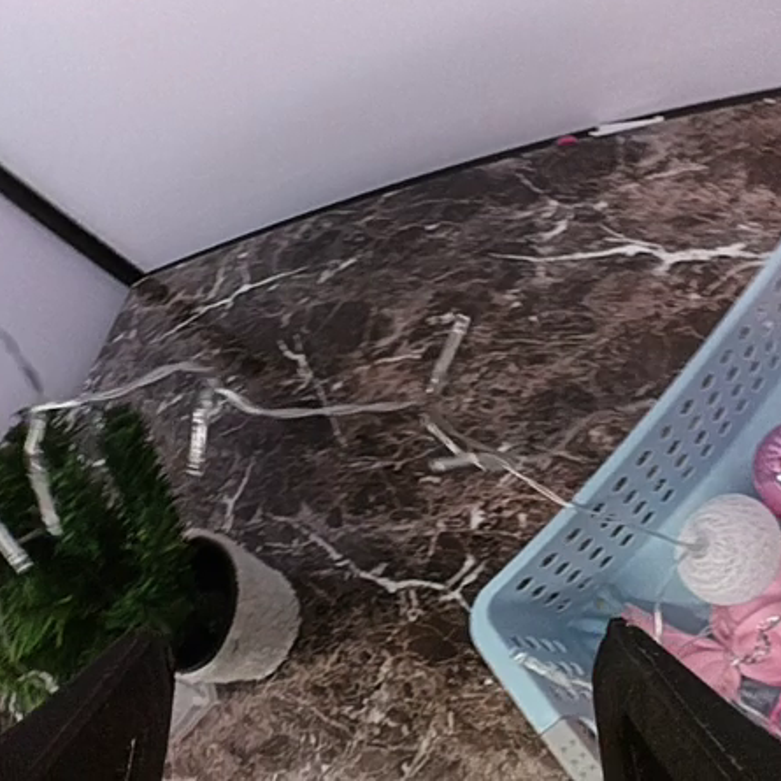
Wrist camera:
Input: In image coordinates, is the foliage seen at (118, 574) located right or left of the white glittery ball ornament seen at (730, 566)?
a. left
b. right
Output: a
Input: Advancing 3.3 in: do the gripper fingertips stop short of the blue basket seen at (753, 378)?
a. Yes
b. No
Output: a
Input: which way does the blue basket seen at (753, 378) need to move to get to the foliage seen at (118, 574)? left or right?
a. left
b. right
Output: a
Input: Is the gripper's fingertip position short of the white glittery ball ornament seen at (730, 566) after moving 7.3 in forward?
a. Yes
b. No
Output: b
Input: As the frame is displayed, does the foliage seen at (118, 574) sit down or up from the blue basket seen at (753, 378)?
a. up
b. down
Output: b
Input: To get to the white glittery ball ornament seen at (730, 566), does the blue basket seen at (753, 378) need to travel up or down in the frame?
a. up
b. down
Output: b
